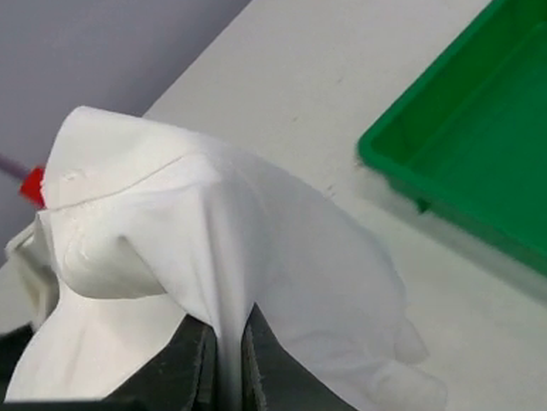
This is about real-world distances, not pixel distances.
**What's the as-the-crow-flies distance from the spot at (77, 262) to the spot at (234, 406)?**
~6.0 centimetres

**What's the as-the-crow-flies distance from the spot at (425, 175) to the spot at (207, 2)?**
~41.7 centimetres

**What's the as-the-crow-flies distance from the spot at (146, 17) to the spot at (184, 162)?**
~61.3 centimetres

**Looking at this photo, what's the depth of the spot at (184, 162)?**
It's roughly 14.1 centimetres from the lens.

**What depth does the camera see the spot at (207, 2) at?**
The camera is 74.8 centimetres from the spot at (207, 2).

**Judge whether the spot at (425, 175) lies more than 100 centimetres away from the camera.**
No

